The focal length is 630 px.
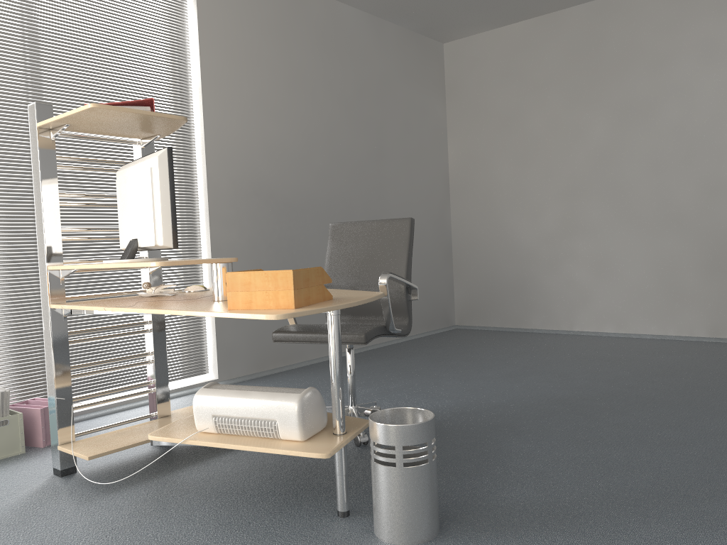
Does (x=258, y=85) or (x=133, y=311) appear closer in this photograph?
(x=133, y=311)

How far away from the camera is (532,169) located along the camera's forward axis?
6046 millimetres

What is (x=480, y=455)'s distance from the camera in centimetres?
266

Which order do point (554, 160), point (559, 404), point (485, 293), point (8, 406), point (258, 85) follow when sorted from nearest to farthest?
point (8, 406), point (559, 404), point (258, 85), point (554, 160), point (485, 293)

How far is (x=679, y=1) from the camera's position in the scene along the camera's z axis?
515cm

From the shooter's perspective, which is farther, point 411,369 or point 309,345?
point 309,345

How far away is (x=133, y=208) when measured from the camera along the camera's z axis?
249cm

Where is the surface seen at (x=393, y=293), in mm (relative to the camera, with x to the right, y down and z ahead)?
(152, 106, 3173)

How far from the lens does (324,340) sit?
2806mm

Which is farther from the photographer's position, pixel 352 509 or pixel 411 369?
pixel 411 369

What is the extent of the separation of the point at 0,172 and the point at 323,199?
2416 mm

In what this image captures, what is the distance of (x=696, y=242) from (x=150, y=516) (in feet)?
15.5

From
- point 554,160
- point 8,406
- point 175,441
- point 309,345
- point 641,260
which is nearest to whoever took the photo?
point 175,441

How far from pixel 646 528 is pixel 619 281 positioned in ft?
13.1

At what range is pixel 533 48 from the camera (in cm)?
596

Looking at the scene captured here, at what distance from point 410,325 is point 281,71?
258 cm

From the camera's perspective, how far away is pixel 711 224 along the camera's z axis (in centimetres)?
510

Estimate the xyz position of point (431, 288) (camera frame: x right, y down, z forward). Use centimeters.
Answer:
(68, 16, 635)

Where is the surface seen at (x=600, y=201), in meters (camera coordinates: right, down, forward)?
(2.13, -0.63, 5.65)

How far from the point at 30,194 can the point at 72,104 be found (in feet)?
1.95

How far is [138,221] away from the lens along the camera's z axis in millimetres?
2462

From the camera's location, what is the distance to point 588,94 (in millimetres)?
5661

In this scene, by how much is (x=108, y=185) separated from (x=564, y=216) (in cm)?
400
